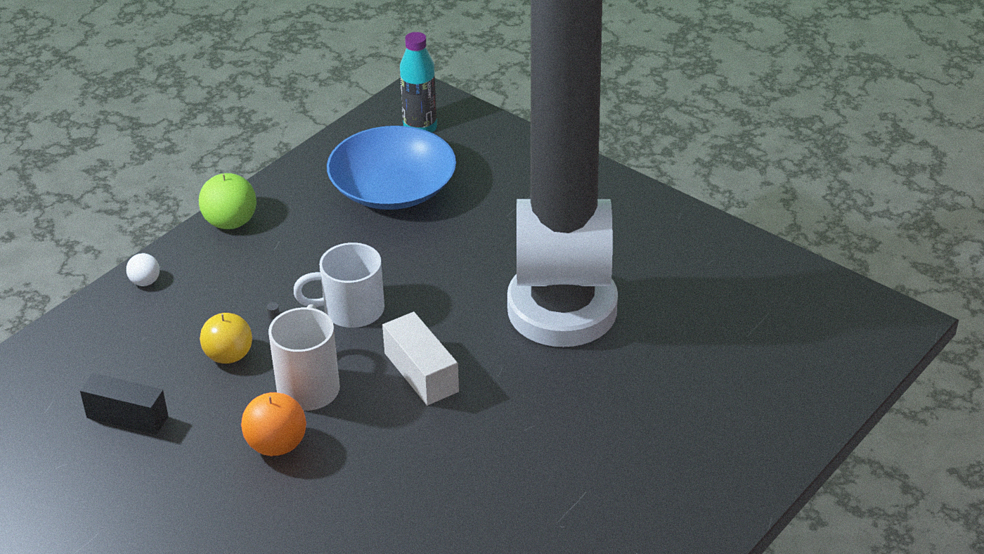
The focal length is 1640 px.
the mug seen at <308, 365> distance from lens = 1.95 metres.
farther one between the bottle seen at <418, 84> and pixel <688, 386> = The bottle seen at <418, 84>.
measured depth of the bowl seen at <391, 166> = 2.35 metres.
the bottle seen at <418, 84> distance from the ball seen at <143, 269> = 0.49 metres.
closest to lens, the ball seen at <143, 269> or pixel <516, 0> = The ball seen at <143, 269>.
